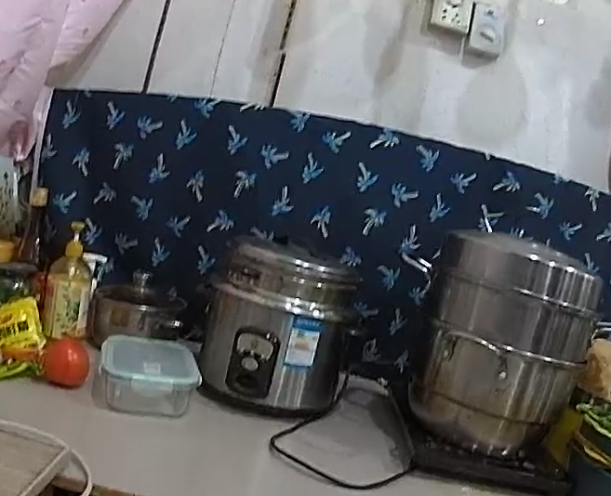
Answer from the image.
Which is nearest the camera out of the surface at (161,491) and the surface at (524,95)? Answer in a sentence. The closer one is the surface at (161,491).
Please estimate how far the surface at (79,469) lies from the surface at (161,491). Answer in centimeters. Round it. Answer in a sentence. I get 10 centimetres.
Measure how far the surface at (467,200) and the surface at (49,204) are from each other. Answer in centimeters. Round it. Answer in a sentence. My estimate is 87 centimetres.
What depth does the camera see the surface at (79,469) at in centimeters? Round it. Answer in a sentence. The camera is 58 centimetres from the surface at (79,469).
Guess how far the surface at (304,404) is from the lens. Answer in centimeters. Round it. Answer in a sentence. I'd estimate 90 centimetres.
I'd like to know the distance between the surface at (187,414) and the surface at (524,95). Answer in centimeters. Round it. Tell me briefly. About 101 centimetres, straight-line.
